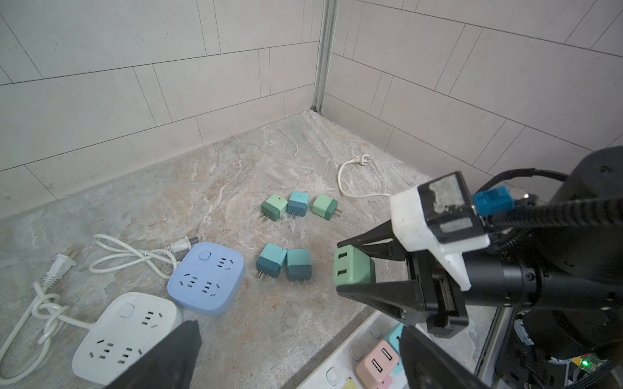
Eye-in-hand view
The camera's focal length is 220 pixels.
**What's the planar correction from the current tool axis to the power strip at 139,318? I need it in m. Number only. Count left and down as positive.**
[+0.216, +0.171]

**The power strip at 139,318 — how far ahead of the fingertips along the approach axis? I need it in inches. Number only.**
5.6

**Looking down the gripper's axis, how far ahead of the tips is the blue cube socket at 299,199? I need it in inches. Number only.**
14.5

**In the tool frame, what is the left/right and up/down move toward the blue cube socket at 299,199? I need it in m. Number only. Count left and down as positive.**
[-0.002, +0.111]

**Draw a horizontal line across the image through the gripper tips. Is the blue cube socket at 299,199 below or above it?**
above

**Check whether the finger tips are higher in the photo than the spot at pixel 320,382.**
yes

